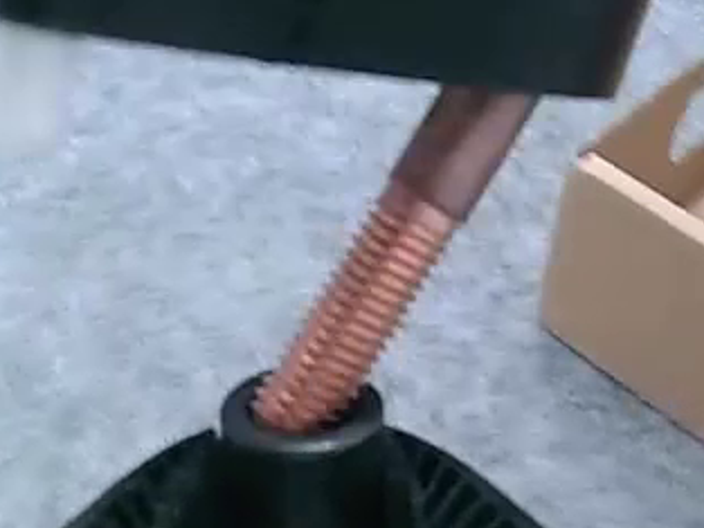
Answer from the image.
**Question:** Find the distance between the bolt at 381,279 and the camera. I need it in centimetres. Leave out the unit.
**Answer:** 11.3

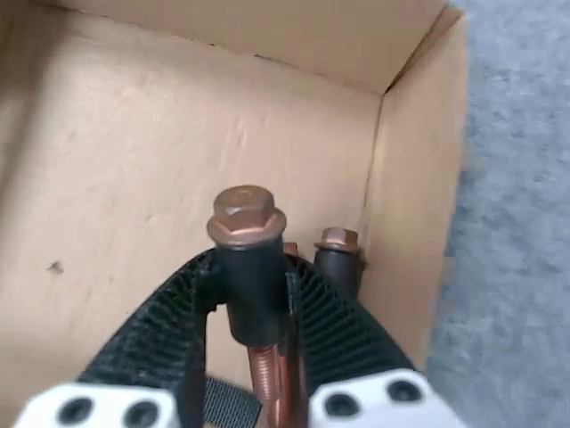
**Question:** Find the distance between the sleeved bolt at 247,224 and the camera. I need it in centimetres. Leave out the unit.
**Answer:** 11.1

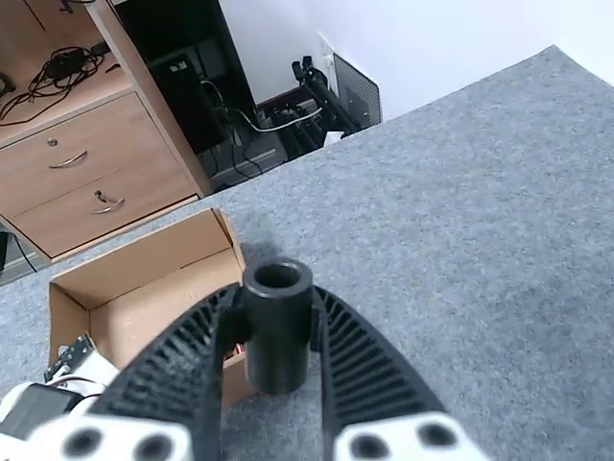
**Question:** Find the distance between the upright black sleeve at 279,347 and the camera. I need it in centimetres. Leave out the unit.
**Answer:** 12.4

